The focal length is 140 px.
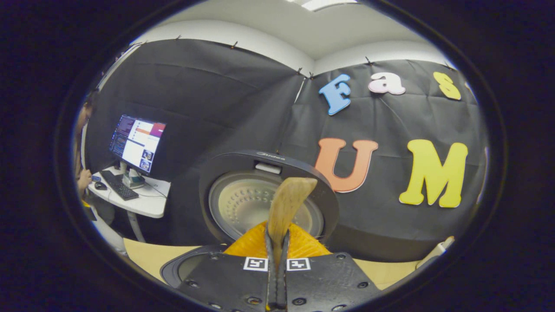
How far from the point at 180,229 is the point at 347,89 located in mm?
1578

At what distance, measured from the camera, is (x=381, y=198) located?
0.43 m

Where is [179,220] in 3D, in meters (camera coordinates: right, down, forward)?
(-0.676, 0.472, 0.661)

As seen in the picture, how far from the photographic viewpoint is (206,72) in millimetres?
735

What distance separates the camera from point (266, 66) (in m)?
0.92

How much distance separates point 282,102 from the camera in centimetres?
99.7

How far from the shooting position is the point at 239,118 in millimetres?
876

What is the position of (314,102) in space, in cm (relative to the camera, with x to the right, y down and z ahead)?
(25.7, -46.9, 92.1)

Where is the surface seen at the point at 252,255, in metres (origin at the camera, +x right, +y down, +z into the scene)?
(-0.019, 0.077, 0.073)

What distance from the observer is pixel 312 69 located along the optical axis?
1831 mm

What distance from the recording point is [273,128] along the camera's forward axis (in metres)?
0.96

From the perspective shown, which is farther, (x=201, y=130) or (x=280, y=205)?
(x=201, y=130)

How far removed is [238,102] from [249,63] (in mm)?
462

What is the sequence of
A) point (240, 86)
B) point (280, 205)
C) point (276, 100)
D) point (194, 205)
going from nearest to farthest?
point (280, 205)
point (194, 205)
point (240, 86)
point (276, 100)

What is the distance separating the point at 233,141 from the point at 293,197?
831 millimetres

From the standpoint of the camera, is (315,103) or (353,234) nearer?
(353,234)

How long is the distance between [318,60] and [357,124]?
7.435ft

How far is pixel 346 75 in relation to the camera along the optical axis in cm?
77.4

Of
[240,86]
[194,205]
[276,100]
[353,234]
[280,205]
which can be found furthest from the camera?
[276,100]

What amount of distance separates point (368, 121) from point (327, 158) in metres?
0.32

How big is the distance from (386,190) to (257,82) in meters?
1.13

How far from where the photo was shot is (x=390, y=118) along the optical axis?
490mm

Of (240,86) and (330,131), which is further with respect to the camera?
(240,86)
